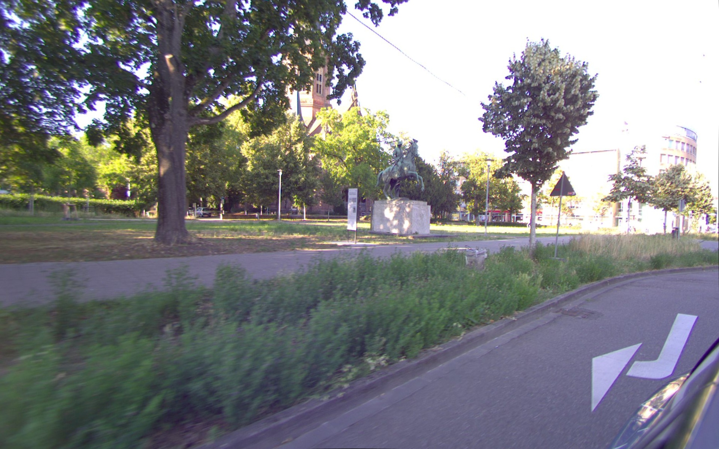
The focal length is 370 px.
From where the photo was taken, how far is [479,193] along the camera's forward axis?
2872 inches

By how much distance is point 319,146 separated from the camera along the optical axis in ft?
163

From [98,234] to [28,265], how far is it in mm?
6999

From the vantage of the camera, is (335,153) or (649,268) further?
(335,153)

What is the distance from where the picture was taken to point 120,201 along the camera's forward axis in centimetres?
4024

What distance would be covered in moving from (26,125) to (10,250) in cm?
516

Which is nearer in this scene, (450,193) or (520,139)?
(520,139)

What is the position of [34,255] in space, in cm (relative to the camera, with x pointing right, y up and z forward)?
(-697, -75, 810)

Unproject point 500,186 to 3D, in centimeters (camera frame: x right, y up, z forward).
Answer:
(2748, 609, 7017)

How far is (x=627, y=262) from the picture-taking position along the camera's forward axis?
36.6 ft

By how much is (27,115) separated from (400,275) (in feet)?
44.9

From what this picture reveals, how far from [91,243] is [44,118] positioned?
6.77 metres

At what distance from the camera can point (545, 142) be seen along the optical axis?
10.6 m

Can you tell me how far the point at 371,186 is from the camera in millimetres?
49992

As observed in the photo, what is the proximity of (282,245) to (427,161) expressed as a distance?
54.9 meters

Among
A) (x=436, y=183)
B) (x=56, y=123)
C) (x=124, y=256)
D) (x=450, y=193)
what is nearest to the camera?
(x=124, y=256)

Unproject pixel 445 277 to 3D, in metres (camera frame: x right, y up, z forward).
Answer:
(1.70, -1.04, 6.99)

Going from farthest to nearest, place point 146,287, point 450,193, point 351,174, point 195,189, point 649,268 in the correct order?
1. point 450,193
2. point 351,174
3. point 195,189
4. point 649,268
5. point 146,287

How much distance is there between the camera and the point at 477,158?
71556mm

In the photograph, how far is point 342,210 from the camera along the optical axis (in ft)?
232

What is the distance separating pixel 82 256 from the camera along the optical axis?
8236mm

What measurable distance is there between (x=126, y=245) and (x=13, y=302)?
17.6ft
